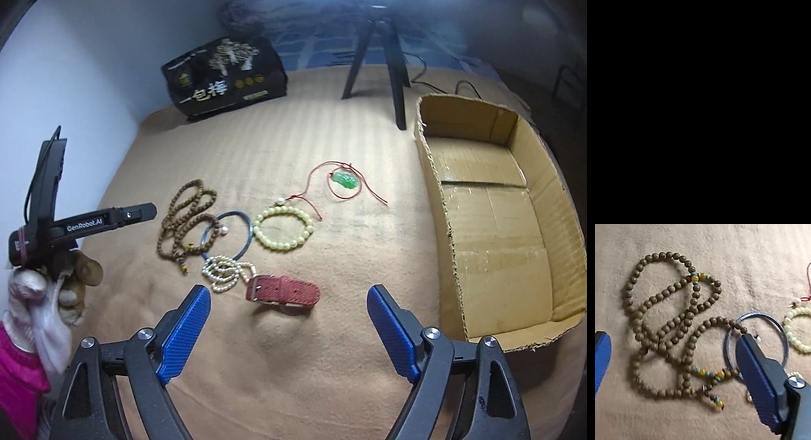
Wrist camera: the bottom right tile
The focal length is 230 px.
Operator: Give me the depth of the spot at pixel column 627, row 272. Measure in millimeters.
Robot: 184 millimeters from the camera.
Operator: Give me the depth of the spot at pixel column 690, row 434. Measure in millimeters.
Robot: 178 millimeters from the camera.
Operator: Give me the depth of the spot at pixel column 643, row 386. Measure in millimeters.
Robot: 170 millimeters from the camera.
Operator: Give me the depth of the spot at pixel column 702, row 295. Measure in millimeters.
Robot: 206 millimeters from the camera.
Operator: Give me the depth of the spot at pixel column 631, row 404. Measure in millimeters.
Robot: 166 millimeters from the camera.
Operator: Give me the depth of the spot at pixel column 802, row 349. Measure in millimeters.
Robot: 229 millimeters from the camera.
